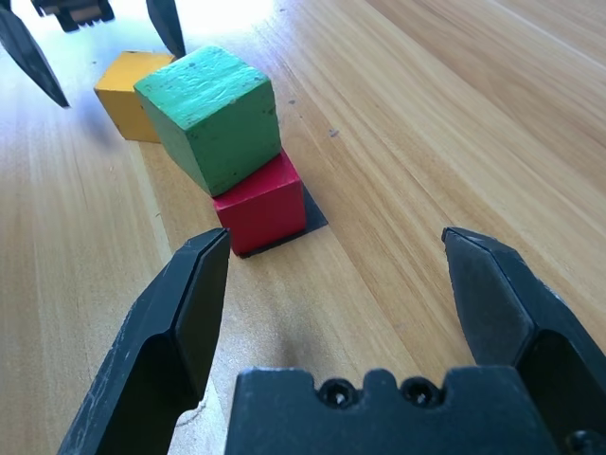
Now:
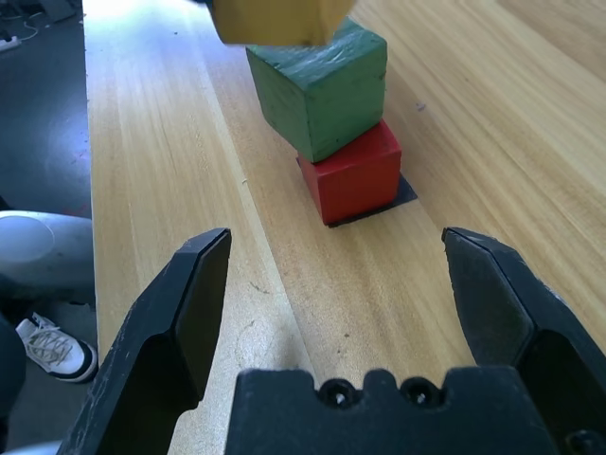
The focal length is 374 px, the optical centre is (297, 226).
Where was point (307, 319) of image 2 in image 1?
[215, 356]
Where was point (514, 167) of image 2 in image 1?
[418, 189]
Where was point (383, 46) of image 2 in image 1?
[266, 84]
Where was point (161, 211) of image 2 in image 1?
[69, 250]
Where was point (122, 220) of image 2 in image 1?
[26, 261]
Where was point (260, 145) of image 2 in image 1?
[176, 176]
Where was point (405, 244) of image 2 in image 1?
[315, 270]
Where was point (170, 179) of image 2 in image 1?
[81, 215]
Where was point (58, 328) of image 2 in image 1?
out of view
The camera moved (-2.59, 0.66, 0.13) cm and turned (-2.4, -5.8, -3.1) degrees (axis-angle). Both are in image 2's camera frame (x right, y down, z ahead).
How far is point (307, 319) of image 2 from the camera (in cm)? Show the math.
Match in image 1: (215, 356)
Lens distortion: small
Corrected for the turn = (215, 356) rotated by (2.4, 5.8, 3.1) degrees = (249, 333)
Parallax in x = 249 - 307 = -58 px
Pixels from centre = 249 - 297 = -48 px
Depth = (focal length * move right - pixels from centre * move ahead) / parallax = (374 * (-2.59) - (-48) * 0.13) / (-58) = (-968.66 - (-6.24)) / (-58) = -962.42 / (-58) = 16.6 cm
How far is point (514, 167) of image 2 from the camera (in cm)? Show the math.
Match in image 1: (418, 189)
Lens distortion: small
Corrected for the turn = (418, 189) rotated by (2.4, 5.8, 3.1) degrees = (464, 179)
Parallax in x = 464 - 514 = -50 px
Pixels from centre = 464 - 297 = 167 px
Depth = (focal length * move right - pixels from centre * move ahead) / parallax = (374 * (-2.59) - 167 * 0.13) / (-50) = (-968.66 - 21.71) / (-50) = -990.37 / (-50) = 19.8 cm
